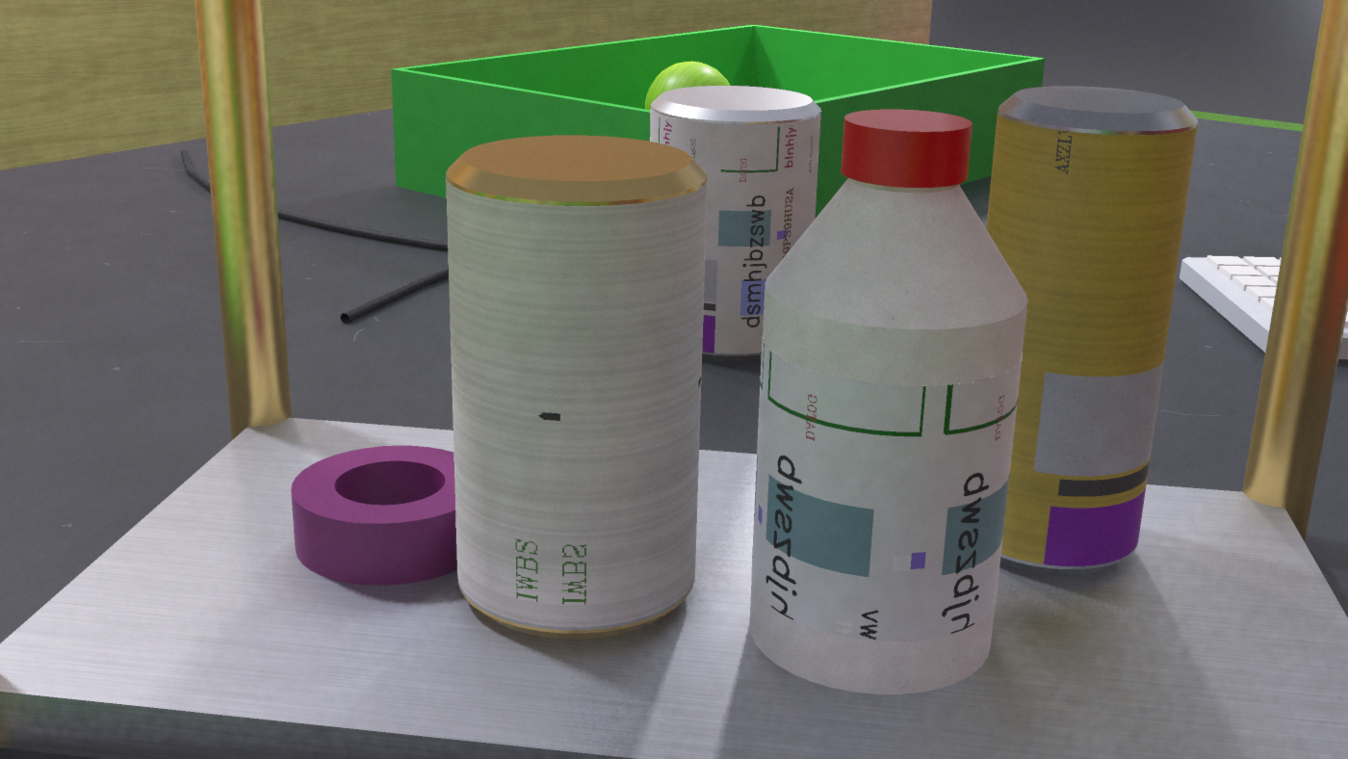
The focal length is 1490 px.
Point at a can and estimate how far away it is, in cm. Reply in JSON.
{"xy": [1087, 309], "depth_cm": 40.0}
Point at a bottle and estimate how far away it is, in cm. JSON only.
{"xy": [886, 421], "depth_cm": 34.5}
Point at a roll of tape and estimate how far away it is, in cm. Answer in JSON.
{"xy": [377, 531], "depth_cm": 41.1}
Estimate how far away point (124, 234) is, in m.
0.83
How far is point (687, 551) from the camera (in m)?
0.40
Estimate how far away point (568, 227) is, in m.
0.35
